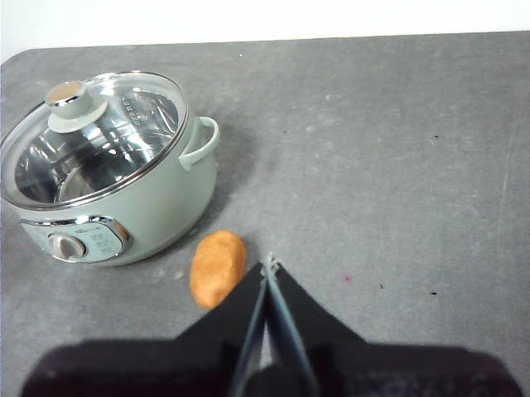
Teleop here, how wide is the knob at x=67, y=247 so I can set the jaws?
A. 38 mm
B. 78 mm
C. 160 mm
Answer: A.
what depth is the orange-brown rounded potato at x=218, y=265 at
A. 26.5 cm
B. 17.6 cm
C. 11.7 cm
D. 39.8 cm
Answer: D.
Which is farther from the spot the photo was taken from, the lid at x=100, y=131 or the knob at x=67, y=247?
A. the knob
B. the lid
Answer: B.
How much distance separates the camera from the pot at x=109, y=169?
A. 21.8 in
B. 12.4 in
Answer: A.
